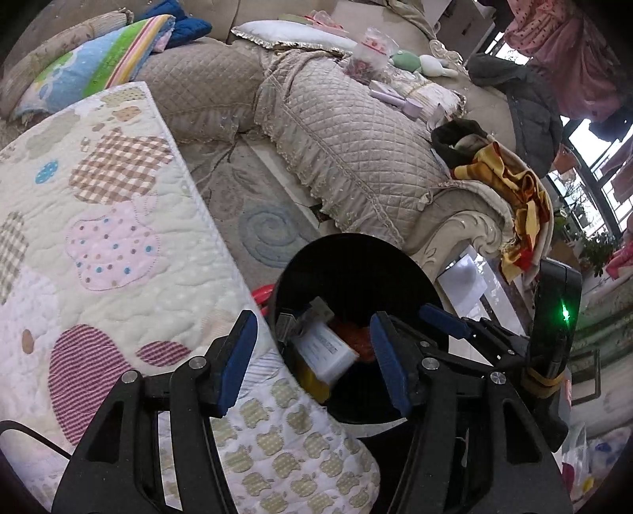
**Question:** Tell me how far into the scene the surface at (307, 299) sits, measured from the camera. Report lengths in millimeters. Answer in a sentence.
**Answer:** The estimated depth of the surface at (307, 299) from the camera is 366 mm.

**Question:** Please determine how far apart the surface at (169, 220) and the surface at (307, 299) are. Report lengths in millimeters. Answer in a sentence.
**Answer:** The 3D distance between the surface at (169, 220) and the surface at (307, 299) comes to 238 mm.

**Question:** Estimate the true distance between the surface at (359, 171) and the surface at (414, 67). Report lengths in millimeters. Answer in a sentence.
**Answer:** Between the surface at (359, 171) and the surface at (414, 67), the distance is 747 mm.

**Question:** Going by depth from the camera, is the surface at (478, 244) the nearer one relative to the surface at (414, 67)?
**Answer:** yes

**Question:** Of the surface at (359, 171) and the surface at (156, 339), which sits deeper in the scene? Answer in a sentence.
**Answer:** Between the surface at (156, 339) and the surface at (359, 171), the one that lies farther from the camera is the surface at (359, 171).

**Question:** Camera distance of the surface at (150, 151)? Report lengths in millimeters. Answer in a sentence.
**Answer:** The surface at (150, 151) lies at roughly 205 mm from the camera.

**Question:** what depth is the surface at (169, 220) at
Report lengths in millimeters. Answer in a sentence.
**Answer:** The distance between the lens and the surface at (169, 220) is 180 mm.

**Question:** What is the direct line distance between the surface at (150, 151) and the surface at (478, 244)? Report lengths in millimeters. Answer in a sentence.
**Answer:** The vector from the surface at (150, 151) to the surface at (478, 244) has a length of 650 mm.

